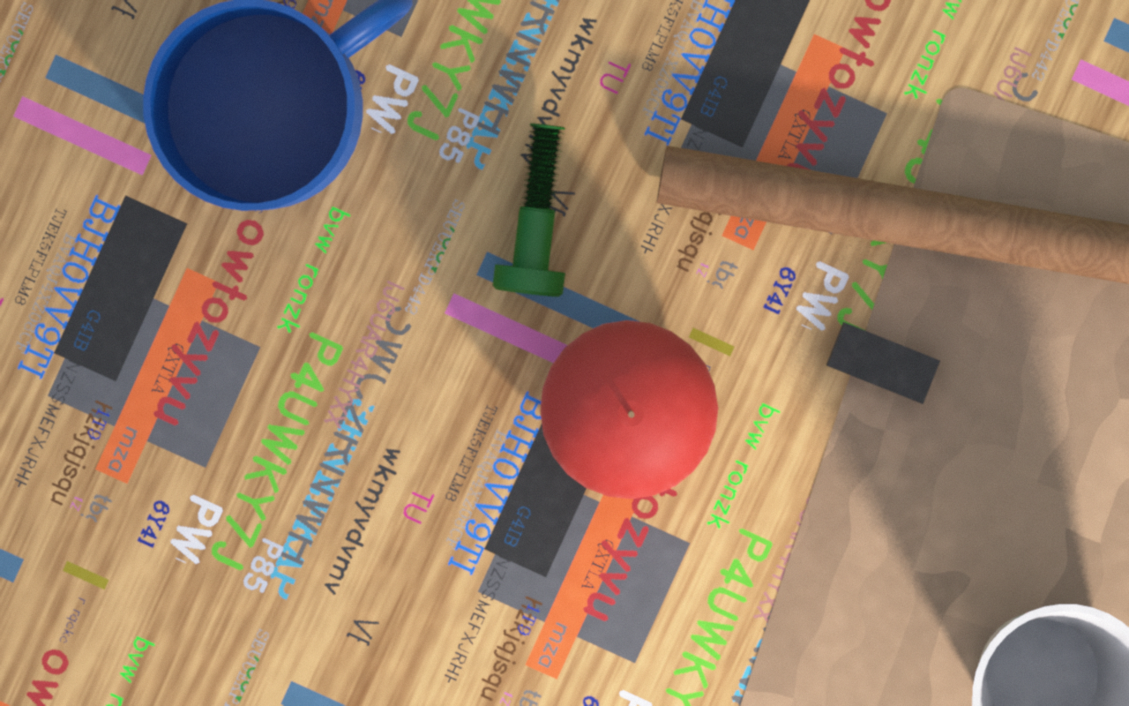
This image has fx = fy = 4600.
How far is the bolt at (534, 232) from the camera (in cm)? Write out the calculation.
Real size ≈ 7.3 cm
Edges: (527, 293), (548, 124)
Apparent size = √((548 − 527)² + (293 − 124)²) = 170 px
Depth = focal length × real size ÷ apparent size = 4600 × 7.3 ÷ 170 = 197.5 cm
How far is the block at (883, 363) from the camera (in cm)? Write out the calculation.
Real size ≈ 4.5 cm
Edges: (834, 343), (931, 382)
Apparent size = √((931 − 834)² + (382 − 343)²) = 105 px
Depth = focal length × real size ÷ apparent size = 4600 × 4.5 ÷ 105 = 197.1 cm
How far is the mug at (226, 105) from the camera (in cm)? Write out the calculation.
Real size ≈ 8.9 cm
Edges: (143, 105), (362, 105)
Apparent size = 362 − 143 = 219 px
Depth = focal length × real size ÷ apparent size = 4600 × 8.9 ÷ 219 = 186.9 cm
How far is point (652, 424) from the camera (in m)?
1.914
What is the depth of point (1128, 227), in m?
1.963
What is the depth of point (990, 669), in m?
1.983
